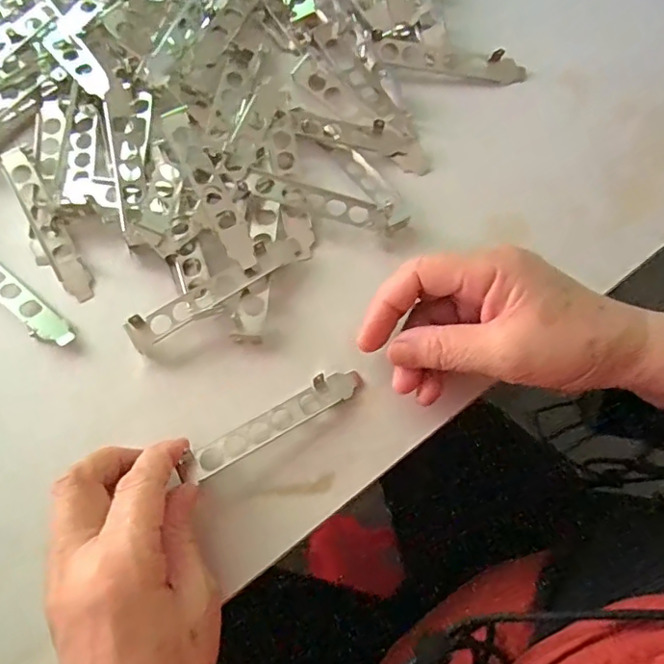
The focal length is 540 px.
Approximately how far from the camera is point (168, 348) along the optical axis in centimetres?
34.0

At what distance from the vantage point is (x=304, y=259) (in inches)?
14.09

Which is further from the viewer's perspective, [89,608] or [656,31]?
[656,31]

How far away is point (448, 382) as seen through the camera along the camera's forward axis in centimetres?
32.9

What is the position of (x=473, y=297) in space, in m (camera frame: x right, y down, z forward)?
(0.076, -0.018, 0.287)

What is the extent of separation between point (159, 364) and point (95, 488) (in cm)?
9.0

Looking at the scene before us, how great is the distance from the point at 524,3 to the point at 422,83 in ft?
0.34

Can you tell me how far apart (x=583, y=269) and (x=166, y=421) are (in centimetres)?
28.4

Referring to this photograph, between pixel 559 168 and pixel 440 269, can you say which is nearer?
pixel 440 269

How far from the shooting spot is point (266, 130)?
36.9 centimetres

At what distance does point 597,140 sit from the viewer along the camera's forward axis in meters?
0.38

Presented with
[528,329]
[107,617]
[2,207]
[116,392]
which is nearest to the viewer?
[107,617]

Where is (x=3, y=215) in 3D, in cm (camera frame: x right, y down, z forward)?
(-22.3, -7.9, 36.5)

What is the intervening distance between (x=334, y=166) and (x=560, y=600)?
0.32 meters

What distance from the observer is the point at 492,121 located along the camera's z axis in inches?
15.00

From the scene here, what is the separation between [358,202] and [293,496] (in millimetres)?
190

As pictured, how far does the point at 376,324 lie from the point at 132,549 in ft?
0.54

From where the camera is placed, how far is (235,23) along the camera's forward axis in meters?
0.39

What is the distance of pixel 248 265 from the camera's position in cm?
34.2

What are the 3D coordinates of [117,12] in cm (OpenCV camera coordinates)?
(-15.4, -23.1, 38.9)

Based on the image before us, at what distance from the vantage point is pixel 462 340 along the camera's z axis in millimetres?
284

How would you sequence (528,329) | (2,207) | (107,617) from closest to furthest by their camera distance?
(107,617)
(528,329)
(2,207)

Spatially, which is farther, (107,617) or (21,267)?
(21,267)
